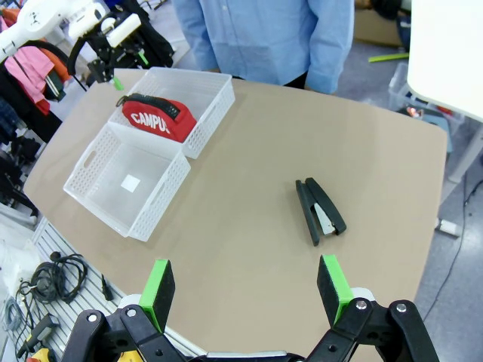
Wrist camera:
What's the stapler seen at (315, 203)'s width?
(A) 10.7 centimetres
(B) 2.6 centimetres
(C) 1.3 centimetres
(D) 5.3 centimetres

D

